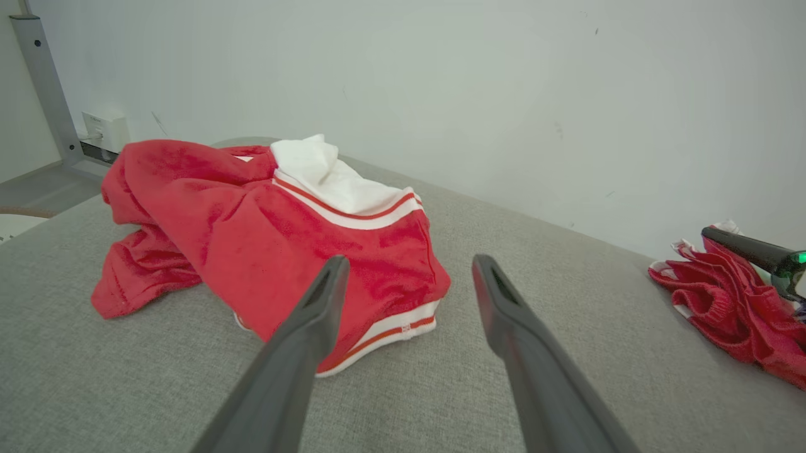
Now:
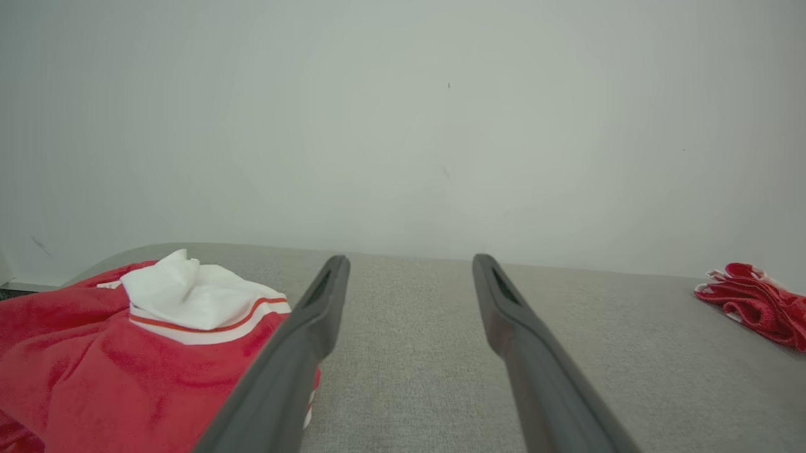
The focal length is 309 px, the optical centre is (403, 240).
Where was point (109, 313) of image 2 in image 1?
[245, 181]
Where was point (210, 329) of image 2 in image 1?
[350, 214]
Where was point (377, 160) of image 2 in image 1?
[492, 101]
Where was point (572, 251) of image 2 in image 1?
[672, 254]
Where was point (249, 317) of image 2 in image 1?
[391, 211]
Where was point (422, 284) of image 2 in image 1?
[527, 236]
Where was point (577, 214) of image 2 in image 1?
[695, 214]
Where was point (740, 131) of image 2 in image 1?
out of view
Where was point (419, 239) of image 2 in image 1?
[508, 198]
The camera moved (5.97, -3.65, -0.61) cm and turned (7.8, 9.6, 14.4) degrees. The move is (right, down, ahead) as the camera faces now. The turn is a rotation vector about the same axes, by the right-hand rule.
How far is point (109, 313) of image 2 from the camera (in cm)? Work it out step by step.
Same point in image 1: (245, 181)
Lens distortion: too large to triangulate
Depth by eye ≈ 24.1 cm
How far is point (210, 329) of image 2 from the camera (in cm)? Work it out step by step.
Same point in image 1: (350, 214)
Lens distortion: small
Corrected for the turn = (350, 214) rotated by (-7.8, -9.6, -14.4) degrees = (295, 277)
Disparity in x = 295 − 210 = 85 px
Pixels from centre = 295 − 403 = -108 px
Depth = (focal length × move right − pixels from centre × move ahead) / disparity = (309 × 5.97 − (-108) × (-0.61)) / 85 = (1844.73 − 65.88) / 85 = 1778.85 / 85 = 20.9 cm
